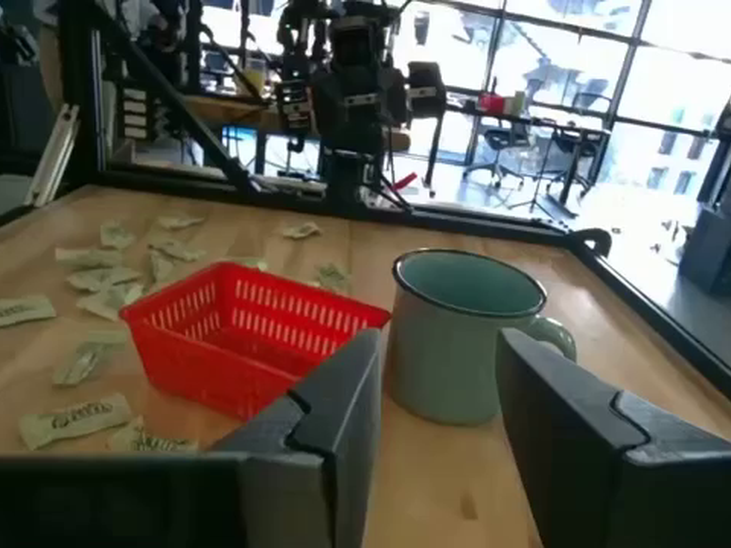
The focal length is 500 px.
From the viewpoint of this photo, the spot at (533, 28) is 419.6 centimetres away.
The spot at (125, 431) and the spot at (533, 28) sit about 476.2 centimetres from each other.
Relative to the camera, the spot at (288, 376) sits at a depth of 28.8 centimetres.
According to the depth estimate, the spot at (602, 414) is 6.7 centimetres from the camera.
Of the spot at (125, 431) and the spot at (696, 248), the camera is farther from the spot at (696, 248).
